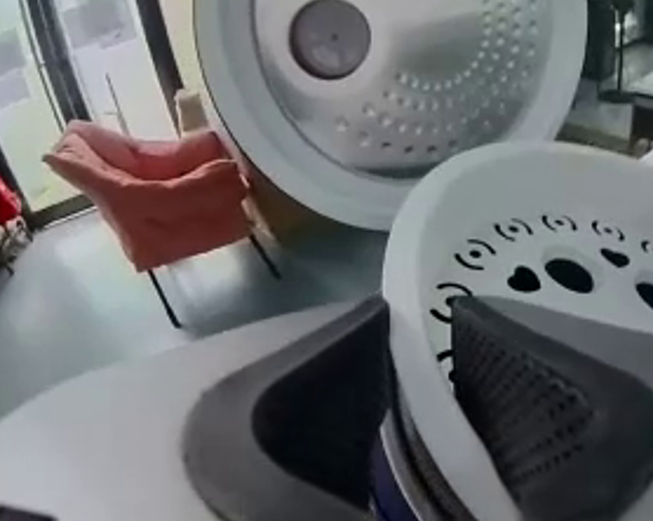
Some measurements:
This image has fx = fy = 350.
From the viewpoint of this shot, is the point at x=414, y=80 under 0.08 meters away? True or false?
false
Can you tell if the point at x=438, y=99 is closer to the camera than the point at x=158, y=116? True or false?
true
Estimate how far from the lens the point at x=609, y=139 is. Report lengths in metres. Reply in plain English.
The depth is 2.16 meters.
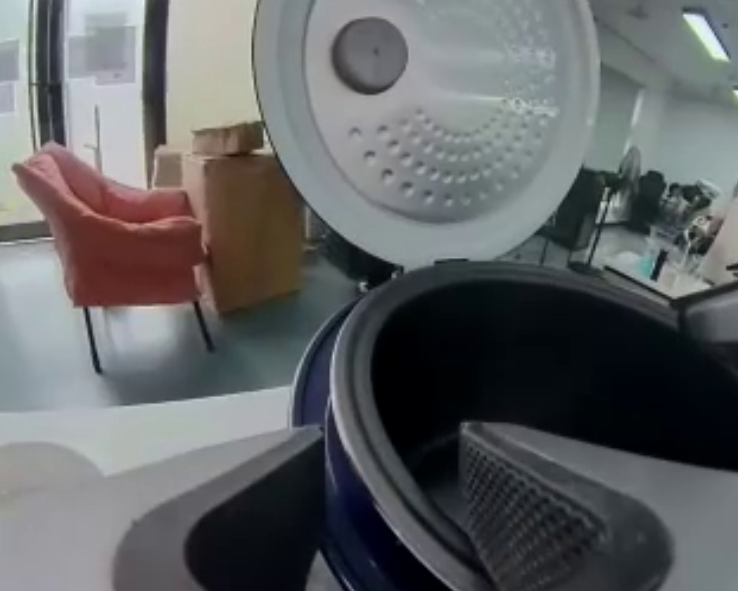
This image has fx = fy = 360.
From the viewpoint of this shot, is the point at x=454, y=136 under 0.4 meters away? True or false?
true
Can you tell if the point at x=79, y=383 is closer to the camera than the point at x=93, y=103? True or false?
true
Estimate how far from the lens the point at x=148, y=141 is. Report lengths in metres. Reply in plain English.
The depth is 2.27 meters.
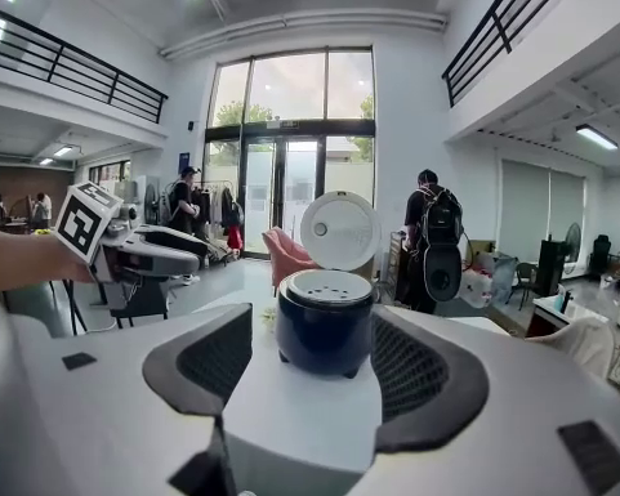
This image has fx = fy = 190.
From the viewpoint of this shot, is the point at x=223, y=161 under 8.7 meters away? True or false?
true
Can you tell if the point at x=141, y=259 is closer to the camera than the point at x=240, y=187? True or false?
true
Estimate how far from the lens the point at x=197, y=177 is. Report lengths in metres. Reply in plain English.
The depth is 3.52 meters.
